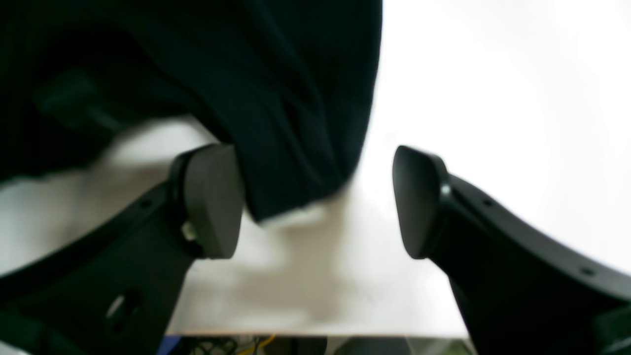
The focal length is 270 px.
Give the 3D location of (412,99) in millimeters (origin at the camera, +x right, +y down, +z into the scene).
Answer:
(60, -49, 168)

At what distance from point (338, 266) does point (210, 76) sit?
0.394 feet

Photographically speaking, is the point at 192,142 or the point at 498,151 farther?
the point at 498,151

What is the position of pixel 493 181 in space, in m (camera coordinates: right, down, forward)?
(0.112, 0.002, 0.170)

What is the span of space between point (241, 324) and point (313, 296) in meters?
0.04

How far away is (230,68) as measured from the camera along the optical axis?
0.12 metres

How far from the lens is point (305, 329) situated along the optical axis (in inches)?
6.18

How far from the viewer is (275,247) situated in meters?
0.16

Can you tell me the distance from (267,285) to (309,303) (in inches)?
1.05

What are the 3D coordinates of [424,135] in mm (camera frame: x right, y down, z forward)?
(67, -26, 168)

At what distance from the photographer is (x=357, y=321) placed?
0.521 feet

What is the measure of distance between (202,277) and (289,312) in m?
0.05

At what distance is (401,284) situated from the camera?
0.16 m

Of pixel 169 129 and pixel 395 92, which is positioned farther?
pixel 395 92

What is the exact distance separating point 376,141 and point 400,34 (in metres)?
0.07

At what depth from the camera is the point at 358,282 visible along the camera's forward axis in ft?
0.52

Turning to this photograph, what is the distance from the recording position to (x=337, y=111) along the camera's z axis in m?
0.13

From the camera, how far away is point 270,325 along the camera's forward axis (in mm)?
155

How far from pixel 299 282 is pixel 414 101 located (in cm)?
13.0

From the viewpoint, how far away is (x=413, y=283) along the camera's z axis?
16.2 centimetres

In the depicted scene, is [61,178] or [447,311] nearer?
[61,178]
